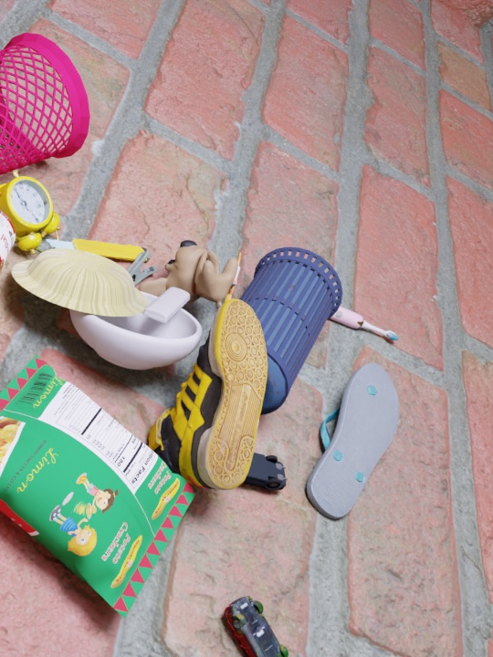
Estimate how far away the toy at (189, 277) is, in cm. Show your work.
Opposite edges: (142, 282), (227, 294)
Physical span across the line of sight ~ 12.4 cm
Span in the image = sqrt((227 - 142)**2 + (294 - 282)**2) = 86 px
Focal length ~ 840 px
Depth = focal length * physical span / span in the image = 840 * 12.4 / 86 = 121.1 cm
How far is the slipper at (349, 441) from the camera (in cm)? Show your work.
Opposite edges: (385, 370), (325, 517)
Physical span across the line of sight ~ 23.0 cm
Span in the image = sqrt((385 - 325)**2 + (517 - 370)**2) = 159 px
Depth = focal length * physical span / span in the image = 840 * 23.0 / 159 = 121.5 cm
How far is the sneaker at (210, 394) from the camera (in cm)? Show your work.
Opposite edges: (255, 312), (169, 466)
Physical span across the line of sight ~ 22.2 cm
Span in the image = sqrt((255 - 169)**2 + (466 - 312)**2) = 176 px
Depth = focal length * physical span / span in the image = 840 * 22.2 / 176 = 106.0 cm
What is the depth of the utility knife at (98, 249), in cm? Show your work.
Opposite edges: (41, 242), (139, 254)
Physical span across the line of sight ~ 14.2 cm
Span in the image = sqrt((139 - 41)**2 + (254 - 242)**2) = 99 px
Depth = focal length * physical span / span in the image = 840 * 14.2 / 99 = 120.5 cm
